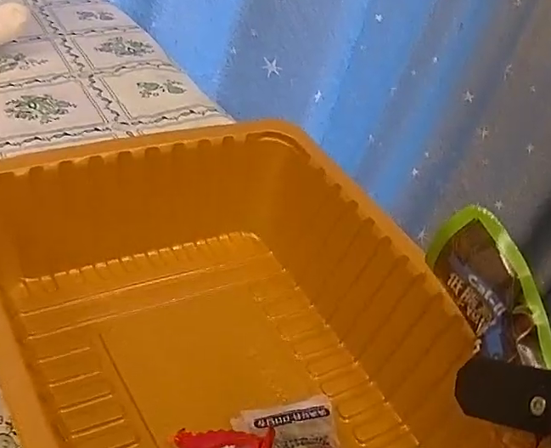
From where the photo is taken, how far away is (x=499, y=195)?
114.4 centimetres

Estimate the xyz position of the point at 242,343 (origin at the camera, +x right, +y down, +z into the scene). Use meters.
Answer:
(-0.018, 0.064, 0.338)

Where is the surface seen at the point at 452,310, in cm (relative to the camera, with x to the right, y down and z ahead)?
(8.7, 4.1, 30.2)

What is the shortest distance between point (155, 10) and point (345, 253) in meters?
0.59

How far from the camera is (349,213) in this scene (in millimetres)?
355

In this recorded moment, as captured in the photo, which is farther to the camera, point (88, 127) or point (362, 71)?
point (362, 71)

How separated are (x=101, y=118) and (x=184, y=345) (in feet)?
0.72

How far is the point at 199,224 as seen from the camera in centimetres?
38.4

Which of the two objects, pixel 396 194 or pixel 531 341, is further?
pixel 396 194

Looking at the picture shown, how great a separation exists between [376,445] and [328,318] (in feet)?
0.27

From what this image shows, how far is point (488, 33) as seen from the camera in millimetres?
1001

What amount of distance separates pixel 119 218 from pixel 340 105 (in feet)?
2.36

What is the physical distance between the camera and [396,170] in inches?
46.77

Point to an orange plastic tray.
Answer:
[10, 322]

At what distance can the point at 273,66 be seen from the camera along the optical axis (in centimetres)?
90.5

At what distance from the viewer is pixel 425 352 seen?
313mm

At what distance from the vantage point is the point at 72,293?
33.2 centimetres

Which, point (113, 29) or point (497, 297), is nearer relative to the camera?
point (497, 297)
